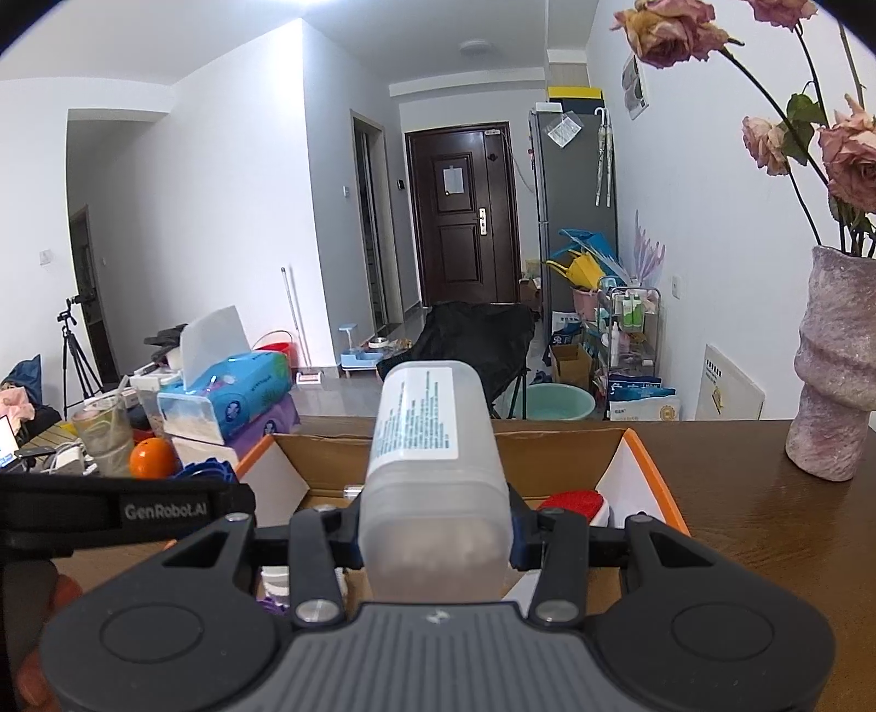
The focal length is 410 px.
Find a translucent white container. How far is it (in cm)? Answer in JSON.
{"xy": [436, 535], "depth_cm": 9.2}
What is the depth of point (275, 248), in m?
2.56
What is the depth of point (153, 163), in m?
2.41
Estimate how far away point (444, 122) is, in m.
3.82
